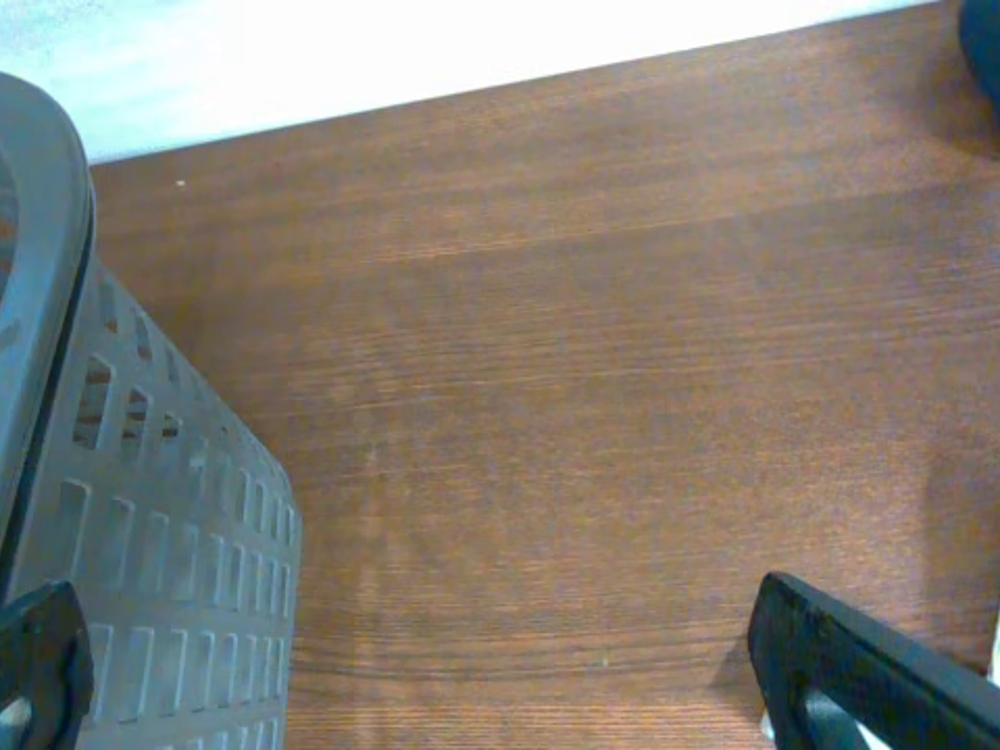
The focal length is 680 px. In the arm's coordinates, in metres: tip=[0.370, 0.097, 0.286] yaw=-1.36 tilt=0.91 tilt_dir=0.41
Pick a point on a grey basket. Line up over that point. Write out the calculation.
Grey basket: at (1, 446)
Spot straight below the gripper: (552, 666)
Offset right in the image ~ -0.092 m
Offset up in the image ~ 0.035 m
Image right, in the arm's axes = (cos(yaw), sin(yaw)) = (cos(-1.36), sin(-1.36)) = (0.209, -0.978)
Image up, in the arm's axes = (-sin(yaw), cos(yaw)) = (0.978, 0.209)
Move = offset right * image right + offset up * image up = -0.092 * (0.209, -0.978) + 0.035 * (0.978, 0.209) = (0.015, 0.097) m
Goal = tip + move = (0.370, 0.097) + (0.015, 0.097) = (0.385, 0.194) m
Length of the move = sqrt(0.015**2 + 0.097**2) = 0.098 m
Already lined up (within 0.02 m)? 0.098 >= 0.02, so no
